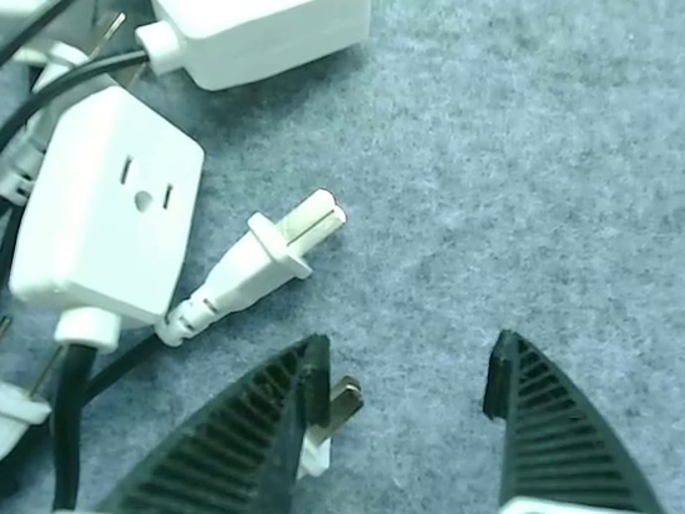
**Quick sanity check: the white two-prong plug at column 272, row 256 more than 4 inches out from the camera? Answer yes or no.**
yes

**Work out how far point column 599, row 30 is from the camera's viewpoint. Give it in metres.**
It's about 0.160 metres away.

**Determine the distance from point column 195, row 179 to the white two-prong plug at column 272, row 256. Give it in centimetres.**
Approximately 2.9 centimetres.

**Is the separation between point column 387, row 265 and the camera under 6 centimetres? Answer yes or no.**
no

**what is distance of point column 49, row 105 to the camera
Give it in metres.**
Its depth is about 0.132 metres.

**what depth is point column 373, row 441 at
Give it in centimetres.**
Close to 14.4 centimetres.

